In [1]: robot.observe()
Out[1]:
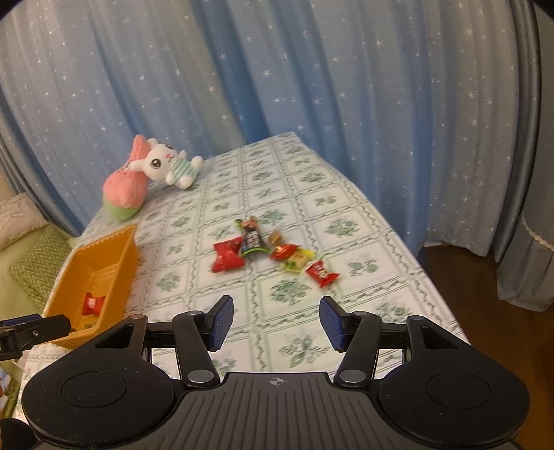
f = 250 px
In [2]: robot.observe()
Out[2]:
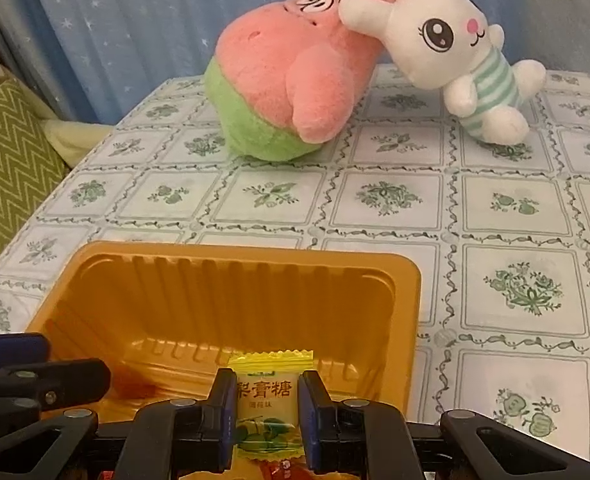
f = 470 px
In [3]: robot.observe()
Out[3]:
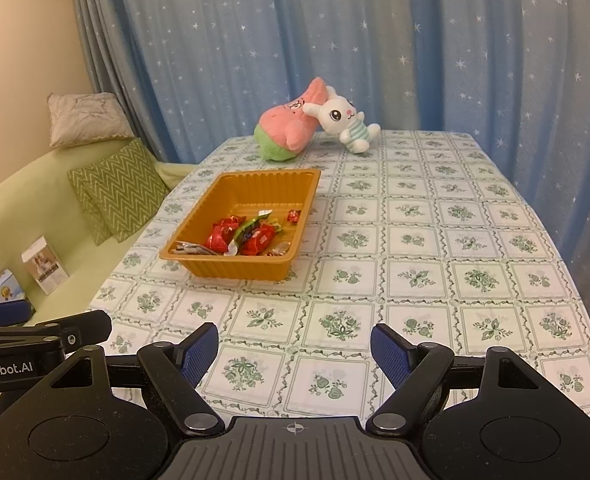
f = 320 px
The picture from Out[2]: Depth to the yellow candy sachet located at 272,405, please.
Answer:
About 5.1 in.
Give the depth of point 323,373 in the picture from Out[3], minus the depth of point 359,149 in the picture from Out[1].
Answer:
-21.3 in.
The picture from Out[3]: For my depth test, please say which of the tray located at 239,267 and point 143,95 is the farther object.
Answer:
Point 143,95.
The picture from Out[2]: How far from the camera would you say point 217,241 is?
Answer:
About 14.8 in.
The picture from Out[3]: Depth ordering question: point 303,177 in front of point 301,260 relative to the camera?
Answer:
No.
